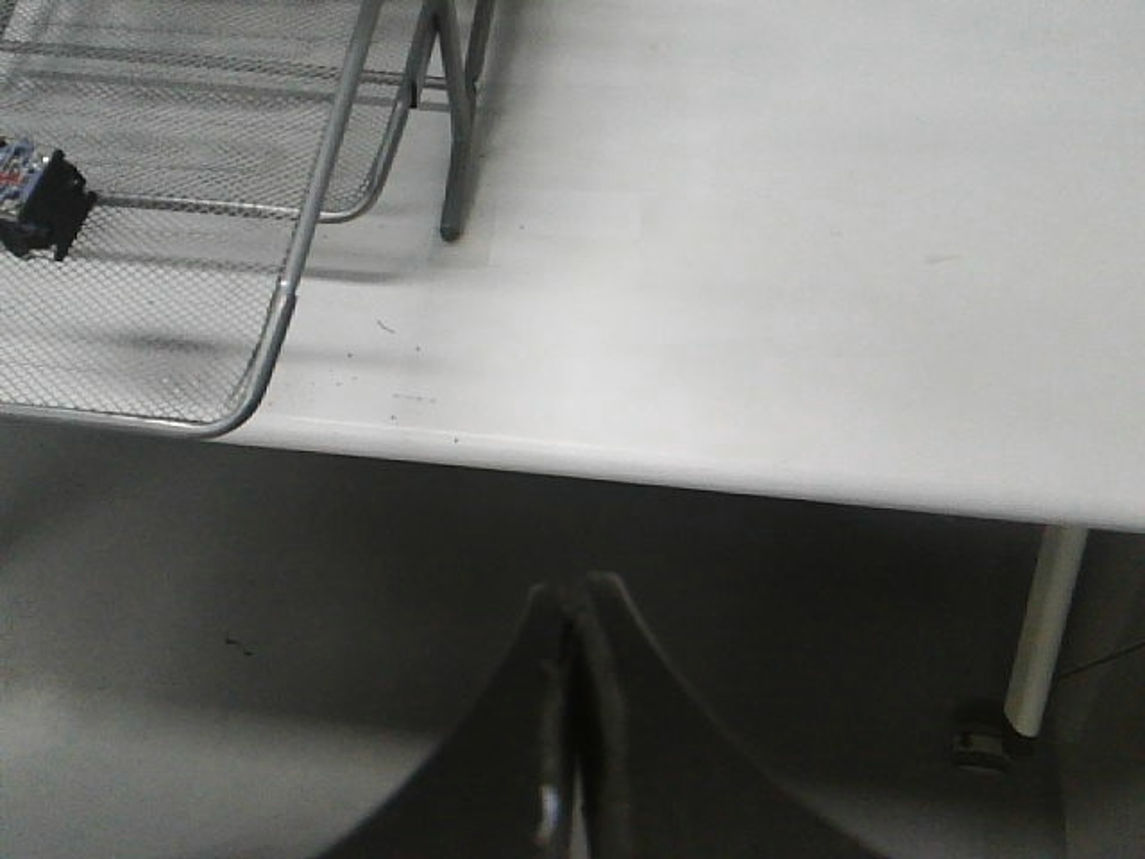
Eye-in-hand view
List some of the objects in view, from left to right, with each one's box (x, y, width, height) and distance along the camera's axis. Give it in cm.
- metal mesh rack: [0, 0, 474, 435]; 47.4 cm
- small black electronic device: [0, 138, 97, 123]; 32.5 cm

